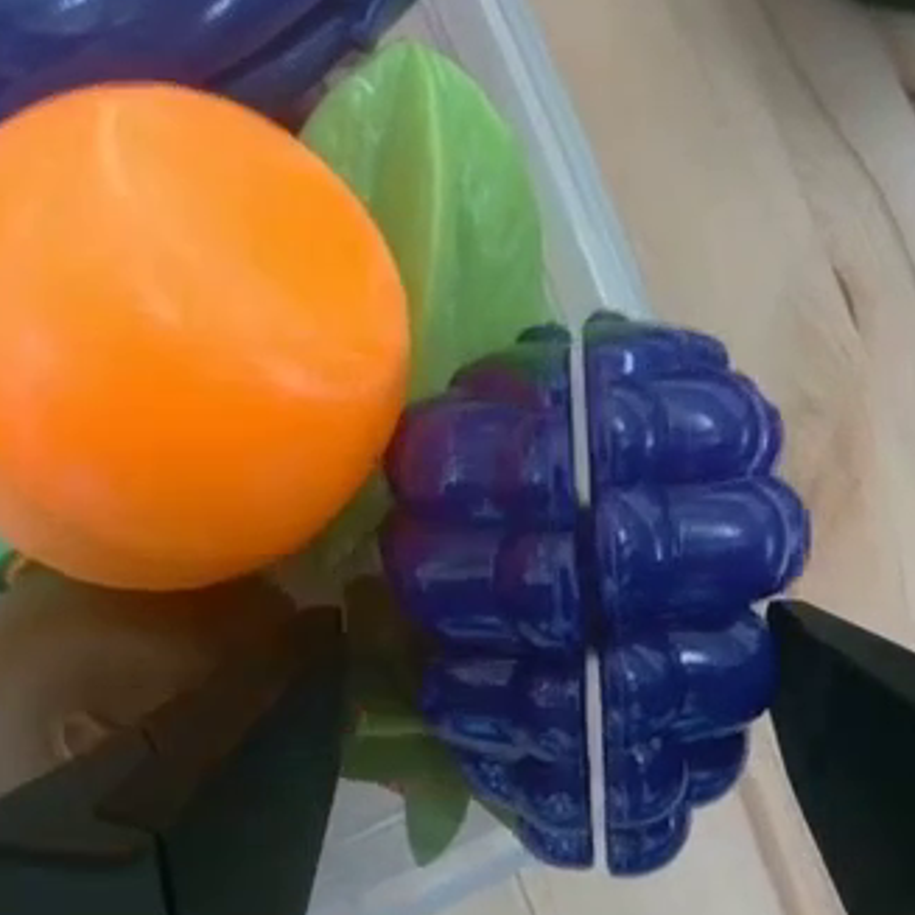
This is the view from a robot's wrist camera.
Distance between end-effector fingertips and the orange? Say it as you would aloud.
Two inches
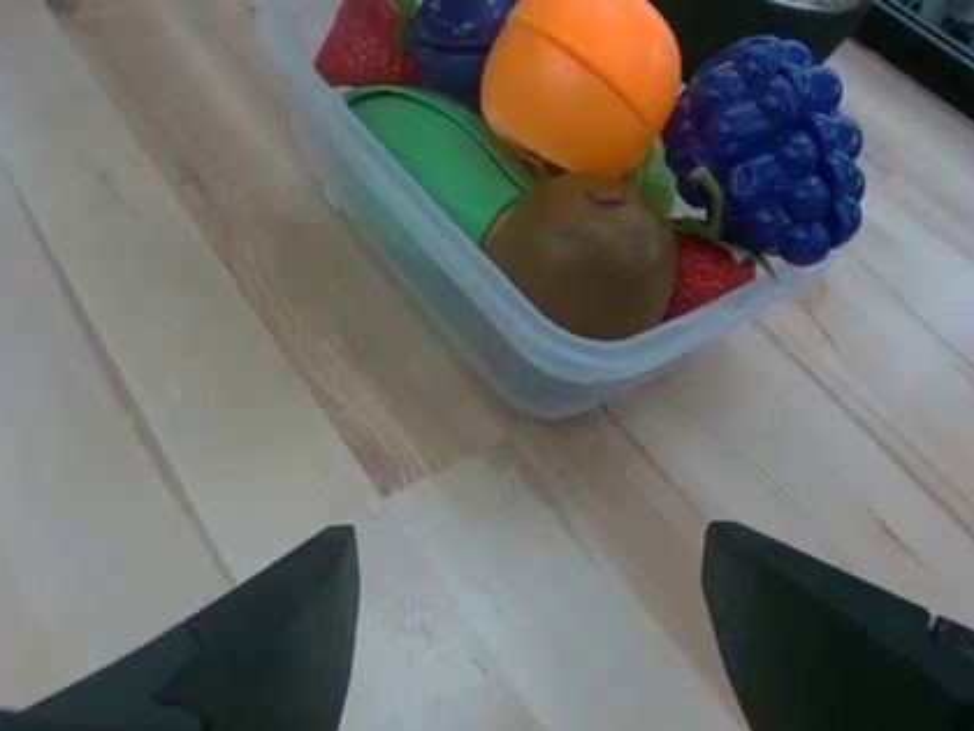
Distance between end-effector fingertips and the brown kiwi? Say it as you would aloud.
Four inches
